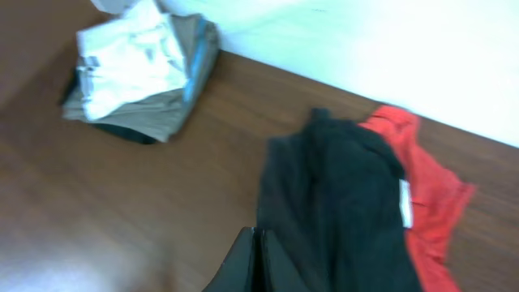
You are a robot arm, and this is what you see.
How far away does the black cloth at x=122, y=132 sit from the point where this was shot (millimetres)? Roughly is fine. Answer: 505 mm.
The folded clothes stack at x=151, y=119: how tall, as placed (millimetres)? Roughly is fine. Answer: 76 mm.
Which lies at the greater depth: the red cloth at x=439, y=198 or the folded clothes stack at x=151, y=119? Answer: The folded clothes stack.
